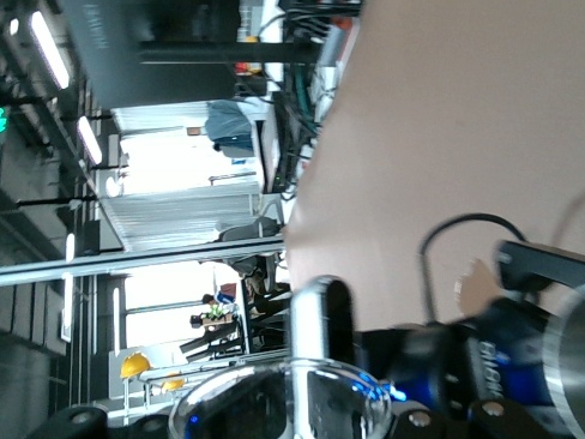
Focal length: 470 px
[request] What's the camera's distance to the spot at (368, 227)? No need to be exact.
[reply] 68 centimetres.
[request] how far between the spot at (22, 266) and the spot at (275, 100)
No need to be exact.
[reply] 81 centimetres.
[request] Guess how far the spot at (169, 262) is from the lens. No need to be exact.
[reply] 135 centimetres.
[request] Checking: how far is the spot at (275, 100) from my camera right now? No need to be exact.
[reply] 113 centimetres.
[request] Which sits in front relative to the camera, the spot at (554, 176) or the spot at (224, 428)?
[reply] The spot at (224, 428).
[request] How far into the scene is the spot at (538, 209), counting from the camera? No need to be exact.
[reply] 32 centimetres.
